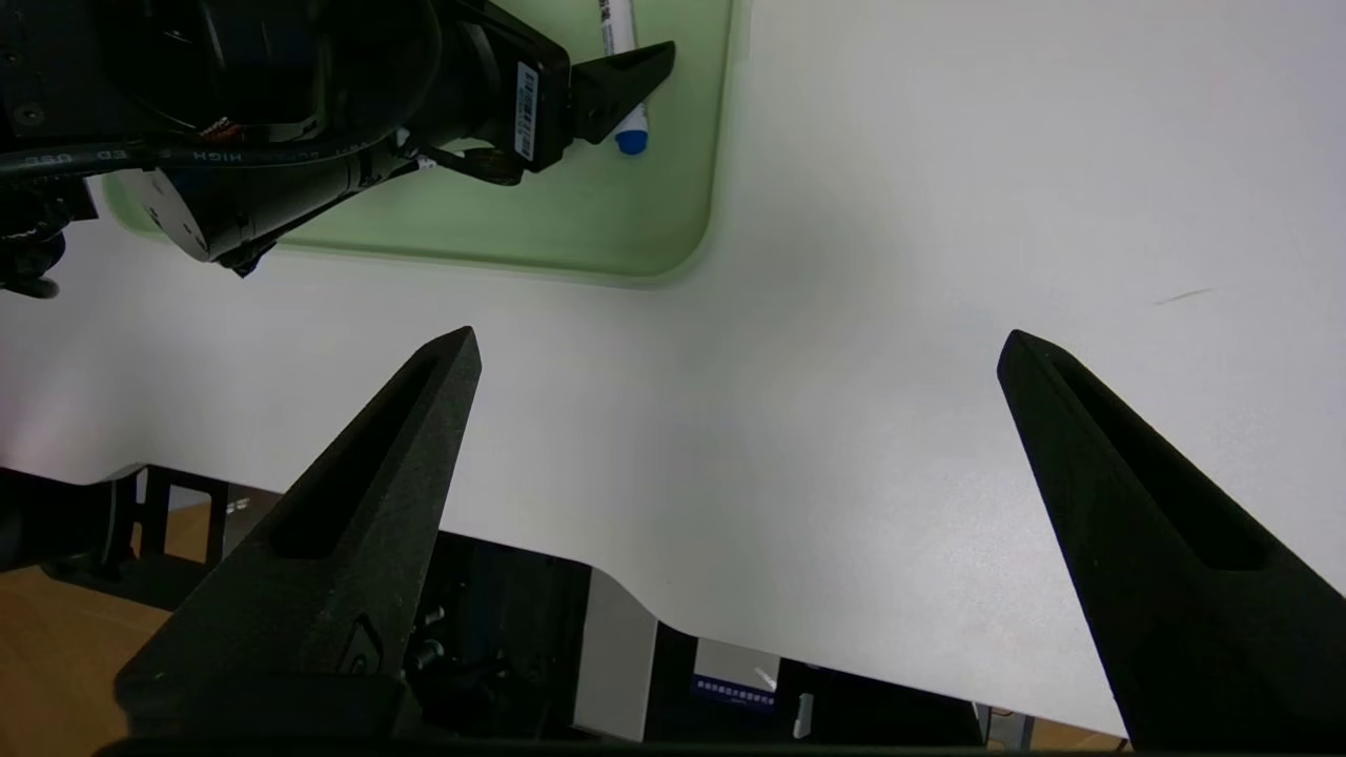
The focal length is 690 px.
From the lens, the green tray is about 34 centimeters away.
